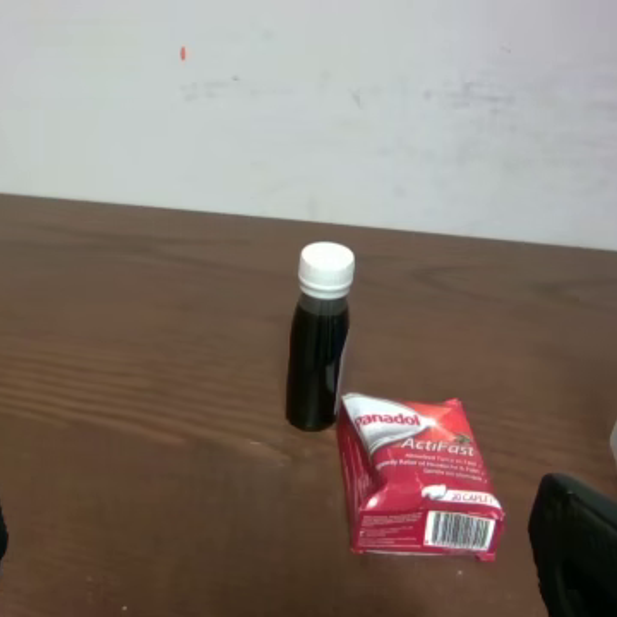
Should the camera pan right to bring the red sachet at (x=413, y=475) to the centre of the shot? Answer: Yes.
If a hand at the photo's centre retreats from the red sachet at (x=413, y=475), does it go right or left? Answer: Left.
